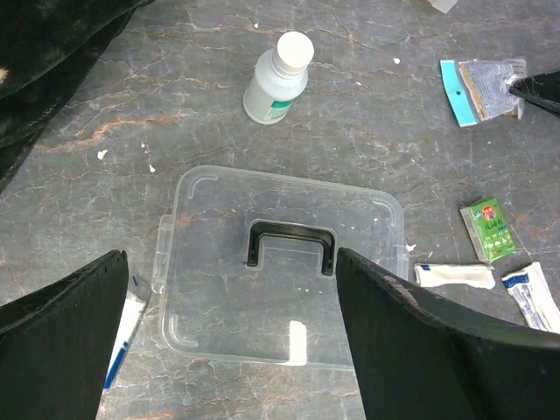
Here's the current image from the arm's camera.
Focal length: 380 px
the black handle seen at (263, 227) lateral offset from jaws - Right 0.028 meters
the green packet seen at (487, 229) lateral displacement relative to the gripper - Right 0.255 meters
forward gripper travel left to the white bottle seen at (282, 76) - 0.193 meters
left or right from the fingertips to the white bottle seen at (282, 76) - Right
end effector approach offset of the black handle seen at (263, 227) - 0.121 meters
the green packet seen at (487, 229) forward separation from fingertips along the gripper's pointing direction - 0.142 meters
